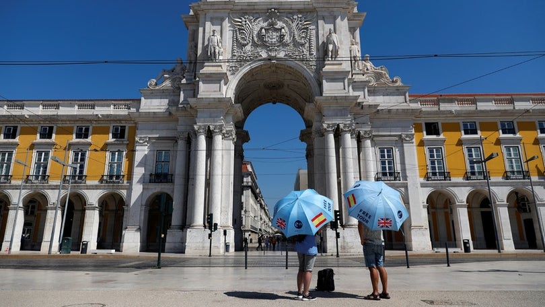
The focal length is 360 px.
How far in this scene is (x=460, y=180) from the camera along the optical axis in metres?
31.6

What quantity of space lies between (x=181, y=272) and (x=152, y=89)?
23976 mm

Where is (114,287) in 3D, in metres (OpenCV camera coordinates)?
(-3.91, 3.31, 8.80)

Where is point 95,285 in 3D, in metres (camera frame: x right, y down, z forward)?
(-4.54, 3.40, 9.16)

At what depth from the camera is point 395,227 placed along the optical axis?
719 centimetres

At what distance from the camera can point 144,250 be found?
31797mm

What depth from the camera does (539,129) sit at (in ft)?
107

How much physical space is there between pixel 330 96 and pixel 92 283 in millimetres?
23491

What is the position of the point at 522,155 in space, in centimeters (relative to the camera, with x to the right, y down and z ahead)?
(2233, 21, 3188)

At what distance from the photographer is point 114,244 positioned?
35.9 m

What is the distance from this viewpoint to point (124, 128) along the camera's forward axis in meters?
34.2

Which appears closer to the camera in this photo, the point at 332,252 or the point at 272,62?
the point at 332,252

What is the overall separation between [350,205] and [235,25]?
29098mm

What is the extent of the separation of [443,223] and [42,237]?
128ft

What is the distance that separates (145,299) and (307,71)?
27347 mm

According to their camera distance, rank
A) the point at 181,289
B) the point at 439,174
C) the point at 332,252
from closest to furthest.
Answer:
1. the point at 181,289
2. the point at 332,252
3. the point at 439,174

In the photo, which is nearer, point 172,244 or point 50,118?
point 172,244

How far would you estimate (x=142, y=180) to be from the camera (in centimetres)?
3200

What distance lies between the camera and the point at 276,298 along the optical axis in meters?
7.41

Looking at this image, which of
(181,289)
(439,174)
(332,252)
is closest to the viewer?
(181,289)

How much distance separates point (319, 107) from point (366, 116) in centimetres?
452

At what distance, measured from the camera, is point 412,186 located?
3102 centimetres
